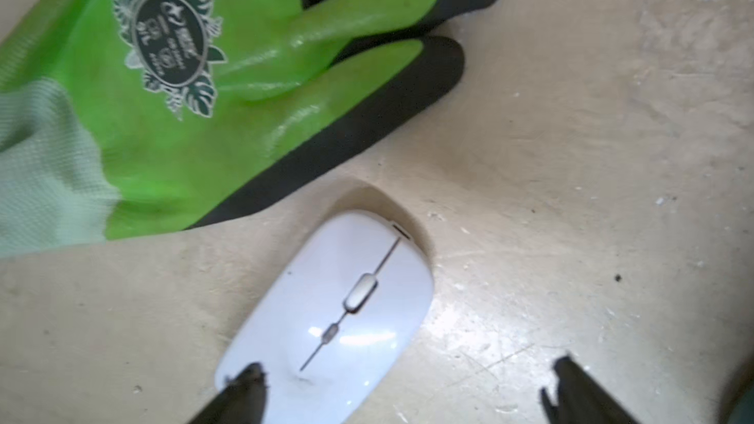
Suppose you stand behind the camera facing the same way. Which shoulder, left or right, is the glove closer to?
Left.

If you were aiming the camera, would you swing it left or right to put the glove dead centre?
Left.

